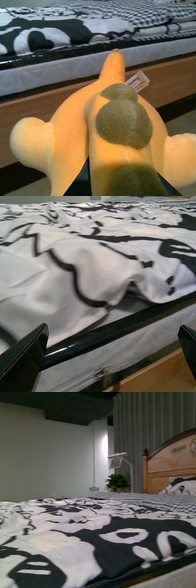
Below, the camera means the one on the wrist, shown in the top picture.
When you look at this photo, can you tell me which of the two, the surface at [190, 171] or the surface at [0, 96], is positioned farther away from the camera that took it? Answer in JSON.
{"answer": "surface at [0, 96]"}
When you look at this photo, can you tell me which of the two, the surface at [68, 147] or the surface at [38, 62], is positioned farther away from the camera that took it? Answer in JSON.
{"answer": "surface at [38, 62]"}
When you look at this photo, can you tell me which of the two, the surface at [182, 146] or the surface at [142, 124], is positioned farther away from the camera that took it? Answer in JSON.
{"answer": "surface at [182, 146]"}
How far is the surface at [21, 96] from me, looking through this camera? (Unit: centimeters) Roughly is fine. Answer in JSON.
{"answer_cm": 34}
What's the spatial distance between the surface at [0, 96] and the surface at [182, 146]? (Unit: centimeters) Roughly is fine. Answer in JSON.
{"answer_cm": 33}
How far does the surface at [38, 62] sit from the surface at [142, 124]? (Unit: centimeters) Roughly is fine. Answer in JSON.
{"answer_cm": 32}
How far is the surface at [21, 96] from the surface at [190, 171]? (Unit: centimeters) Roughly is fine. Answer in JSON.
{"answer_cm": 32}
